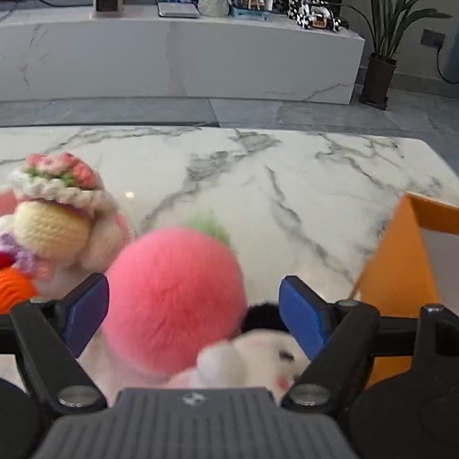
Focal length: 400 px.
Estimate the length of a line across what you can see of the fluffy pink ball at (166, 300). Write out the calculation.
Actual size ≈ 7.9 cm
Edge pixels: (108, 344), (232, 252)
Apparent size = √((232 − 108)² + (344 − 252)²) = 154 px
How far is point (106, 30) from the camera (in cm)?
124.5
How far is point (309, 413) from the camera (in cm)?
5.3
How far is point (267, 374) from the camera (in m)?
0.145
